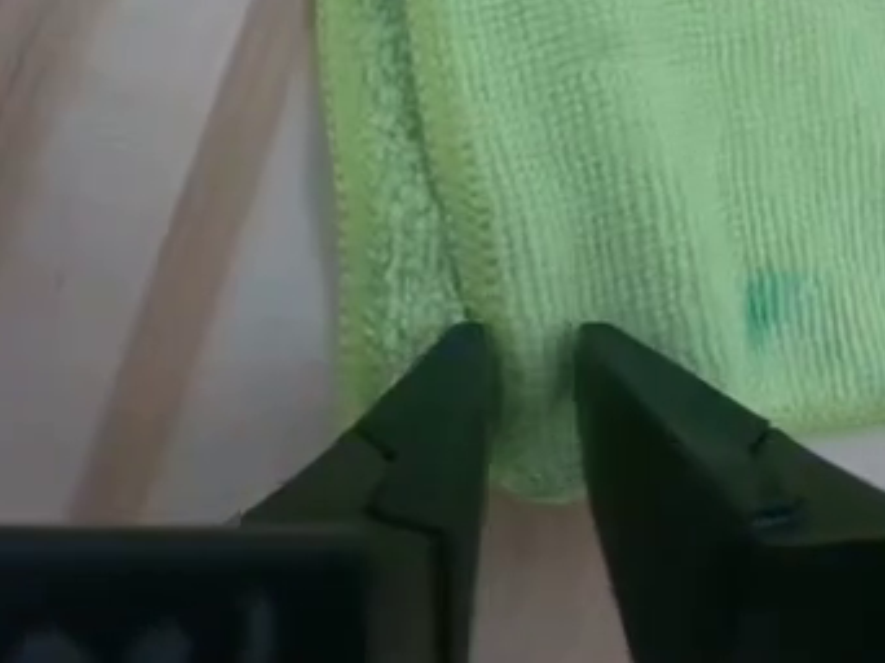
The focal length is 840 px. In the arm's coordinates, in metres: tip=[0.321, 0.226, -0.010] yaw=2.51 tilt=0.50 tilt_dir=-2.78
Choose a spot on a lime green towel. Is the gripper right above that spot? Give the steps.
Lime green towel: pixel (795, 6)
Going straight down, the gripper lands at: (530, 351)
Gap right in the picture ~ 0.046 m
Gap up in the picture ~ 0.051 m
Picture right, in the arm's axes = (cos(yaw), sin(yaw)) = (cos(2.51), sin(2.51)) = (-0.807, 0.590)
Picture up, in the arm's axes = (-sin(yaw), cos(yaw)) = (-0.590, -0.807)
Move = gap right * picture right + gap up * picture up = 0.046 * (-0.807, 0.590) + 0.051 * (-0.590, -0.807) = (-0.067, -0.014) m
Target = tip + move = (0.321, 0.226) + (-0.067, -0.014) = (0.254, 0.212) m
Distance to move = sqrt((-0.067)**2 + (-0.014)**2) = 0.068 m
Lined up (within 0.02 m)? 0.068 >= 0.02, so no
